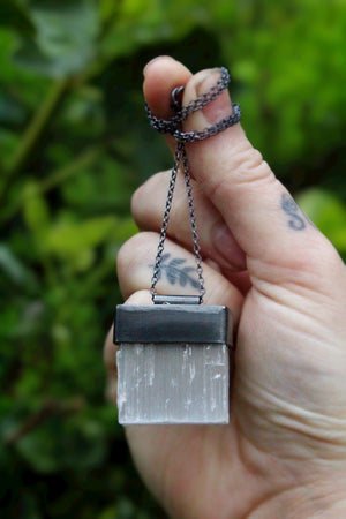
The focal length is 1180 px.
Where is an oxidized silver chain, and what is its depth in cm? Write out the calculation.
Pixel: (182, 159)
Edge pixels: (152, 298), (222, 67)
Size in pixels = sqrt((222 - 152)**2 + (298 - 67)**2) = 241 px
Real size ~ 6.2 cm
Distance from the camera = focal length * real size / size in pixels = 1180 * 6.2 / 241 = 30.4 cm
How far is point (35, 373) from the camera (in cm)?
39.7
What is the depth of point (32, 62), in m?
0.39
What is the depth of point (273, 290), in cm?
31.1
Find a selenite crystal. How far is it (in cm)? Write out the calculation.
Pixel: (173, 383)
Edge pixels: (118, 383), (228, 383)
Size in pixels = 228 - 118 = 110 px
Real size ~ 2.7 cm
Distance from the camera = focal length * real size / size in pixels = 1180 * 2.7 / 110 = 29.0 cm
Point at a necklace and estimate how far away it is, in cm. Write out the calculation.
Pixel: (177, 323)
Edge pixels: (166, 420), (222, 67)
Size in pixels = sqrt((222 - 166)**2 + (420 - 67)**2) = 357 px
Real size ~ 8.7 cm
Distance from the camera = focal length * real size / size in pixels = 1180 * 8.7 / 357 = 28.8 cm
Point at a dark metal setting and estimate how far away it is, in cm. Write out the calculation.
Pixel: (173, 324)
Edge pixels: (114, 323), (232, 324)
Size in pixels = sqrt((232 - 114)**2 + (324 - 323)**2) = 118 px
Real size ~ 2.8 cm
Distance from the camera = focal length * real size / size in pixels = 1180 * 2.8 / 118 = 28.0 cm
